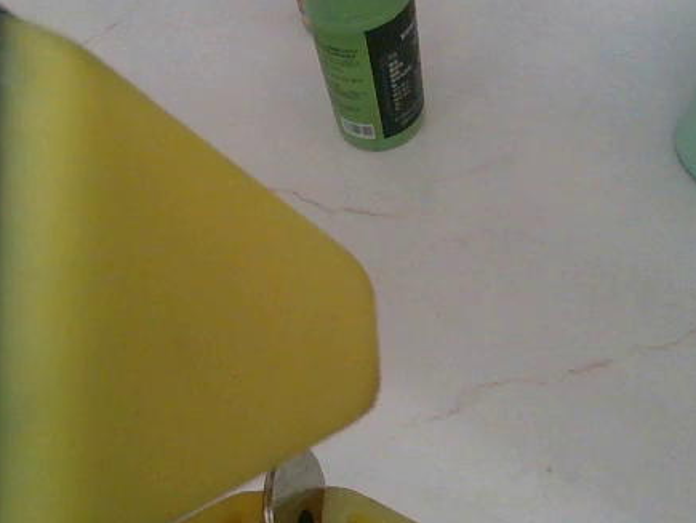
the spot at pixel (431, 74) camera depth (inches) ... 14.8
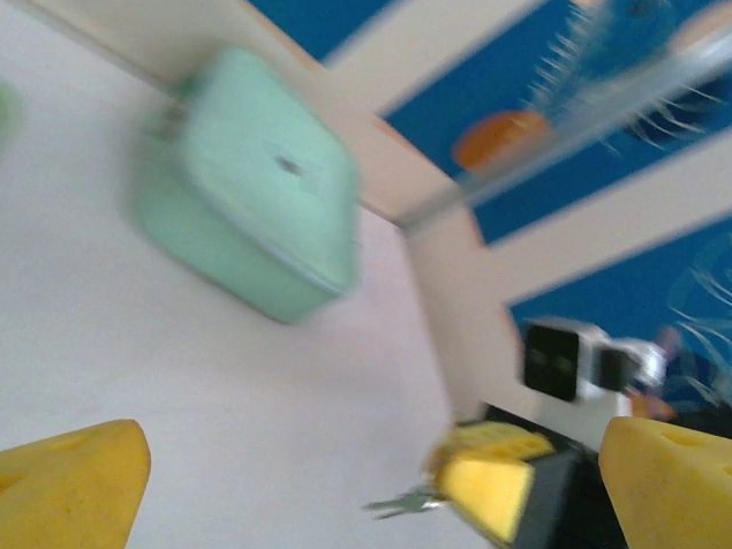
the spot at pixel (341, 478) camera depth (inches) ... 18.4
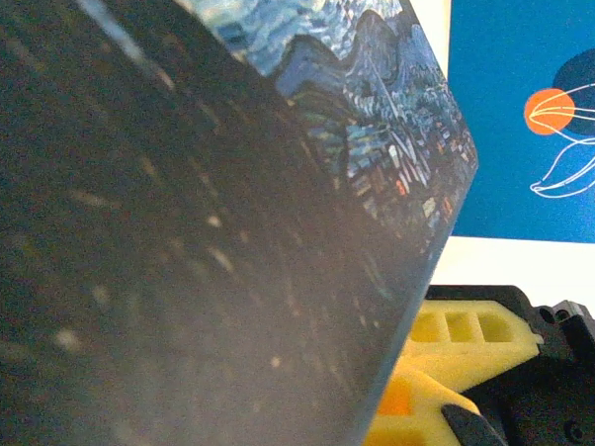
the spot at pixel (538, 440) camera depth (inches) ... 5.2
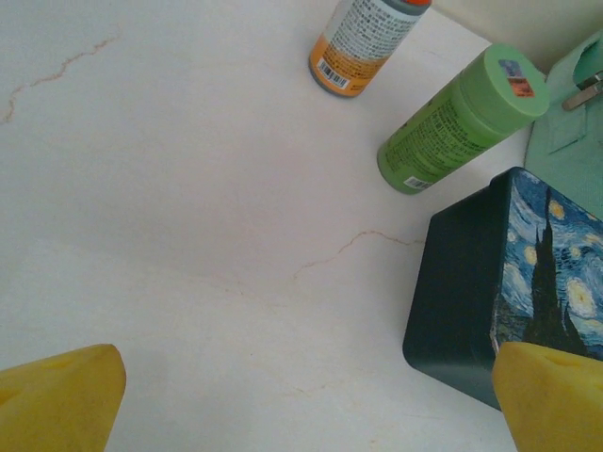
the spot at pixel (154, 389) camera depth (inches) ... 7.0
